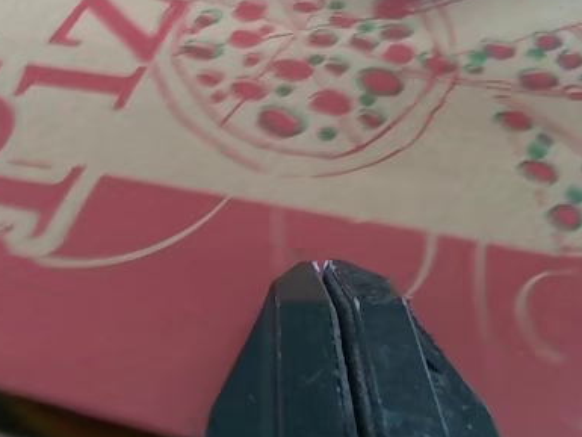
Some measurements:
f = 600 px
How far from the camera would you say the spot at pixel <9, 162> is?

approx. 12.5 centimetres

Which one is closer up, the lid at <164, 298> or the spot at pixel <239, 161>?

the lid at <164, 298>

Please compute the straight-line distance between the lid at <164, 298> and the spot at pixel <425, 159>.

approx. 6.1 centimetres

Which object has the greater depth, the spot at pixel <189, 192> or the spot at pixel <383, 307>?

the spot at pixel <189, 192>

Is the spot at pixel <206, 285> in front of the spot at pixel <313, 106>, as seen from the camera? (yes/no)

yes

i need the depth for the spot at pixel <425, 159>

approx. 12.5 centimetres

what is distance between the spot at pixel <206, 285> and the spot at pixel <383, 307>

approx. 3.6 centimetres

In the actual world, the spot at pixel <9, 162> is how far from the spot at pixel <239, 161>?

approx. 5.0 centimetres

